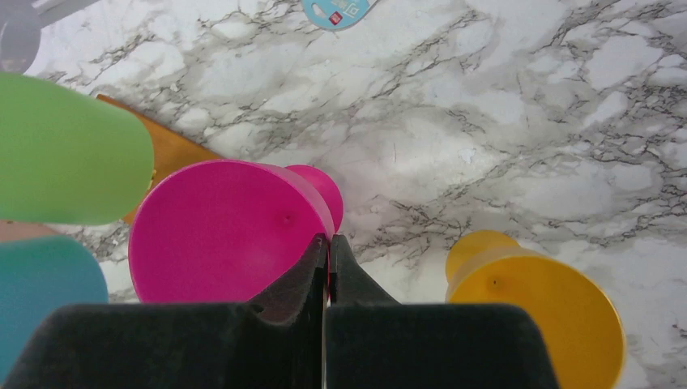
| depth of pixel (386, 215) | 35 cm. |
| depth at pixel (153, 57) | 42 cm. |
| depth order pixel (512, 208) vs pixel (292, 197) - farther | Pixel (512, 208). |
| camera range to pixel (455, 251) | 34 cm. |
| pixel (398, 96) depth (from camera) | 35 cm. |
